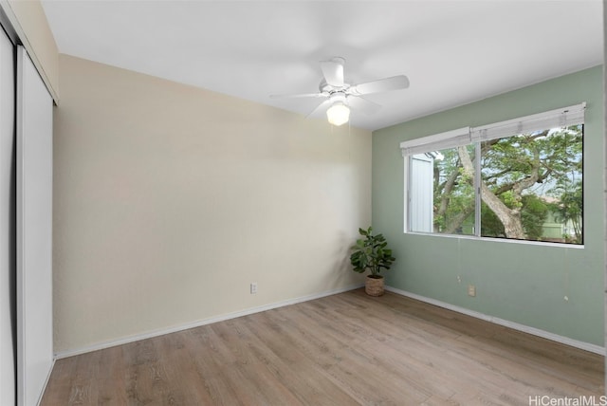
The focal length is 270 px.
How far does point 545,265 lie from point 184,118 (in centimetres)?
383

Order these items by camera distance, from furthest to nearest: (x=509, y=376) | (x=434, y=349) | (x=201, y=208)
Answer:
1. (x=201, y=208)
2. (x=434, y=349)
3. (x=509, y=376)

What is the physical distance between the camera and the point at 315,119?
148 inches

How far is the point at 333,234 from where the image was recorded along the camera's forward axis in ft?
12.9

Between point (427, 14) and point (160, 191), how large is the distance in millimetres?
2594

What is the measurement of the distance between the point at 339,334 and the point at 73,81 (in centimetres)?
326

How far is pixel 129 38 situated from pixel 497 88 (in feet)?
11.2

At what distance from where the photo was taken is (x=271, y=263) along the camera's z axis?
11.0 feet

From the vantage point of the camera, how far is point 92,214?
233 centimetres

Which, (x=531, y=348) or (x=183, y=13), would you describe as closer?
(x=183, y=13)

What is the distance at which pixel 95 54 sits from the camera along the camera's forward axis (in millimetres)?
2232

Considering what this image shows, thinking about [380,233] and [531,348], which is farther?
[380,233]

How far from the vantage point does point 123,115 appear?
246 cm

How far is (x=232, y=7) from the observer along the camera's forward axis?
5.60 ft

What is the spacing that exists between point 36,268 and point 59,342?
947 millimetres

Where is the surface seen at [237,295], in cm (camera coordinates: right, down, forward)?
(-75, 105, 309)

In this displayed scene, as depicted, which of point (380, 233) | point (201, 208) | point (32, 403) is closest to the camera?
point (32, 403)

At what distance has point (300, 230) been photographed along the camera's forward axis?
11.8ft

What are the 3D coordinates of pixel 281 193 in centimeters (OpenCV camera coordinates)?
(-28, -11, 343)

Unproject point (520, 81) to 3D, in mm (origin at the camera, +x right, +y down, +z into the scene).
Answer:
(2114, -1189, 2652)

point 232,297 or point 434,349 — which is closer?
point 434,349

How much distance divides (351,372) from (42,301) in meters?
2.22

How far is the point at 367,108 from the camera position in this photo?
268 cm
